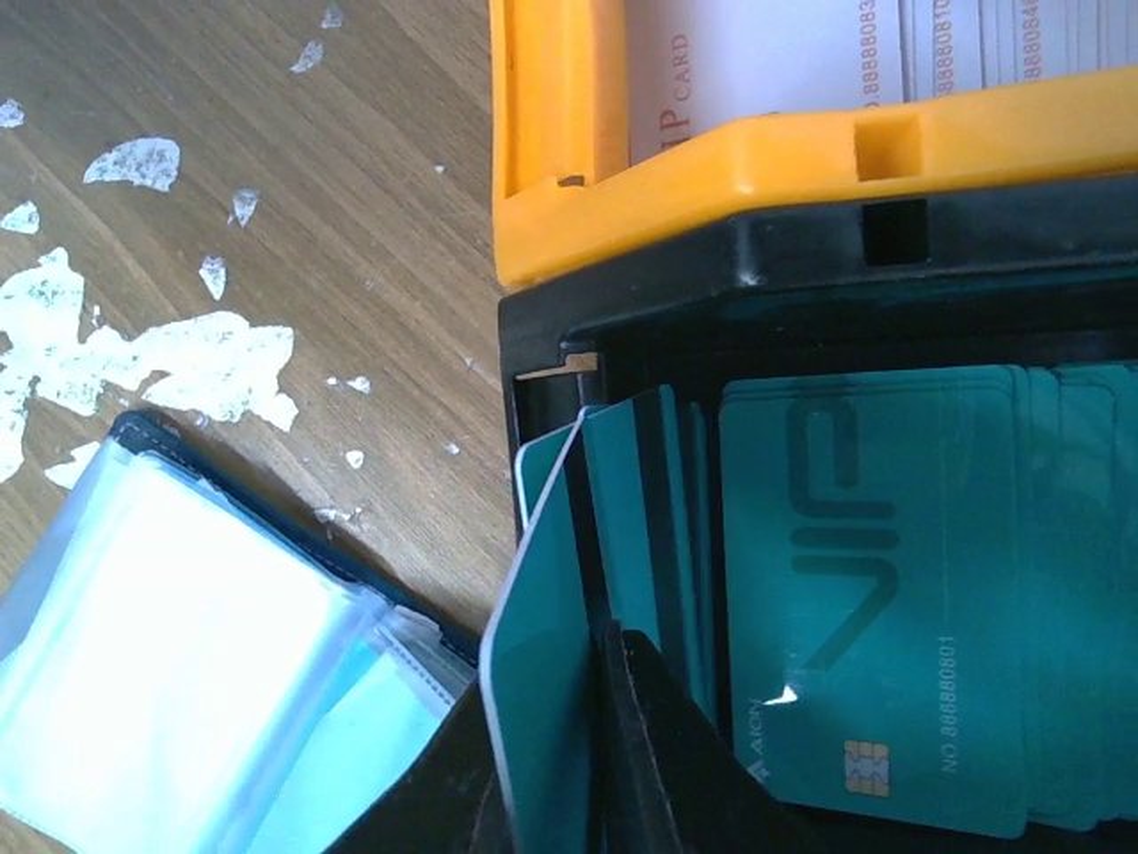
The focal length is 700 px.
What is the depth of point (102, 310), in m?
0.178
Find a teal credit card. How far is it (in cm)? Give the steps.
Position in the image: (872, 516)
Edge pixels: (873, 374), (873, 815)
Span in pixels = 815 - 374 = 441 px
Physical span: about 8.0 cm
Distance = focal length * physical span / span in pixels = 700 * 8.0 / 441 = 12.7 cm
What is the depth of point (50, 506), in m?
0.181
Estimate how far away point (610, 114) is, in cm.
11.6
